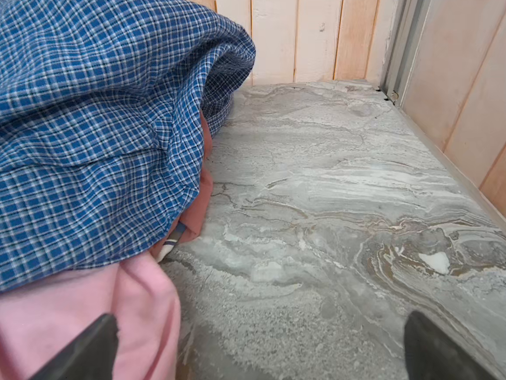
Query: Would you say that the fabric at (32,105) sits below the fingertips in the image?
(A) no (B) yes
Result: (A) no
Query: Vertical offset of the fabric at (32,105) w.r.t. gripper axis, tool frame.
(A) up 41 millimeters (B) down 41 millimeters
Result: (A) up 41 millimeters
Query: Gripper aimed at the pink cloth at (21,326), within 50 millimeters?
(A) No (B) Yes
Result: (A) No
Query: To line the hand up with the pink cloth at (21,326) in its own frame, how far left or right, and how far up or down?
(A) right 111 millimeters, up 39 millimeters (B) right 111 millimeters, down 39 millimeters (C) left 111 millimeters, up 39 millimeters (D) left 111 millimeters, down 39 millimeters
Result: (D) left 111 millimeters, down 39 millimeters
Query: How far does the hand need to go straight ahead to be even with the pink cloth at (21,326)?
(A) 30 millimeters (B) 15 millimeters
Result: (A) 30 millimeters
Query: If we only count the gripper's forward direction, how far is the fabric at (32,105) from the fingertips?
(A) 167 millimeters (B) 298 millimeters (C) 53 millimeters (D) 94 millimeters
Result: (D) 94 millimeters
